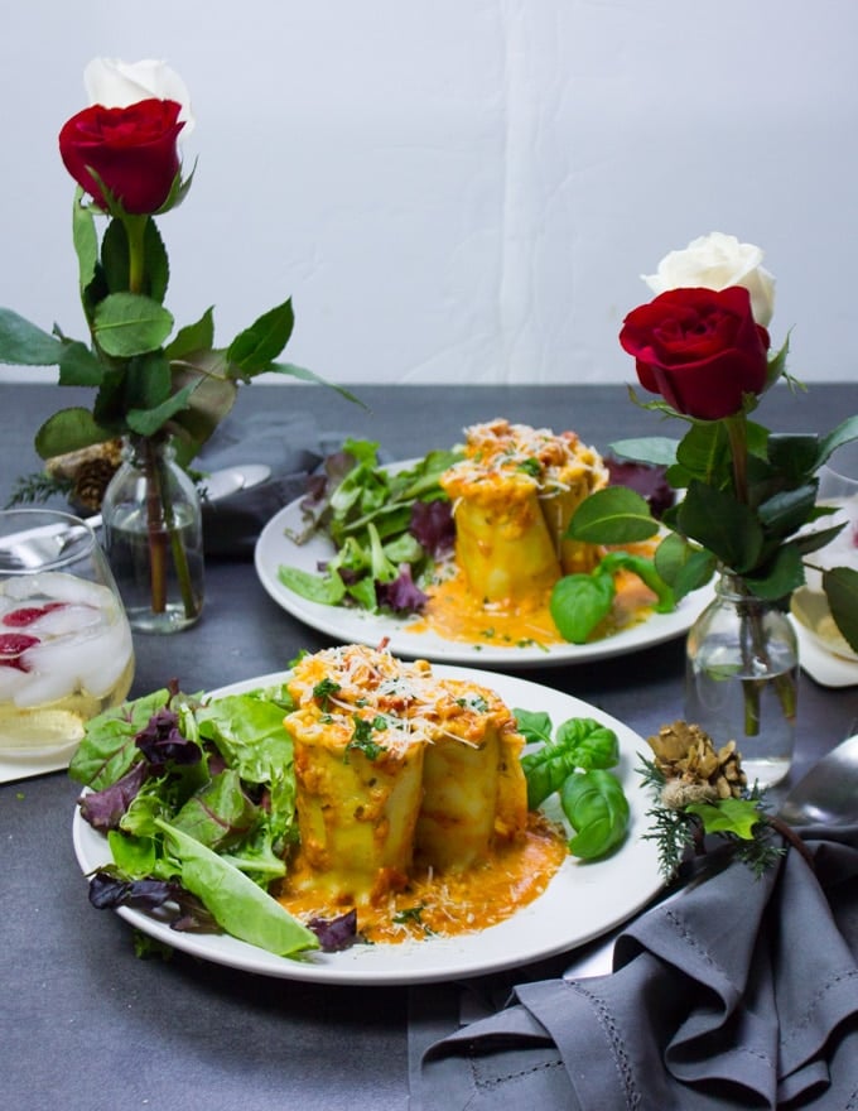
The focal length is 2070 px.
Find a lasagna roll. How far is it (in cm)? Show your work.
Location: (396, 772)
Opposite edges: (346, 645), (439, 870)
Span in the image = √((439 − 346)² + (870 − 645)²) = 243 px
True span ≈ 11.0 cm
Depth = focal length × true span ÷ span in the image = 2070 × 11.0 ÷ 243 = 93.7 cm
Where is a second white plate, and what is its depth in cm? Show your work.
Location: (432, 643)
Opposite edges: (258, 575), (685, 631)
Span in the image = √((685 − 258)² + (631 − 575)²) = 431 px
True span ≈ 25.1 cm
Depth = focal length × true span ÷ span in the image = 2070 × 25.1 ÷ 431 = 120.5 cm
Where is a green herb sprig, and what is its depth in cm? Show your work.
Location: (577, 779)
Opposite edges: (541, 711), (612, 850)
Span in the image = √((612 − 541)² + (850 − 711)²) = 156 px
True span ≈ 7.5 cm
Depth = focal length × true span ÷ span in the image = 2070 × 7.5 ÷ 156 = 99.5 cm
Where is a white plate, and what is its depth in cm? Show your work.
Location: (482, 950)
Opposite edges: (134, 924), (654, 849)
Span in the image = √((654 − 134)² + (924 − 849)²) = 525 px
True span ≈ 22.7 cm
Depth = focal length × true span ÷ span in the image = 2070 × 22.7 ÷ 525 = 89.5 cm
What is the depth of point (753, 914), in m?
0.873
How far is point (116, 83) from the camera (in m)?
1.095
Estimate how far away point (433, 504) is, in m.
1.308
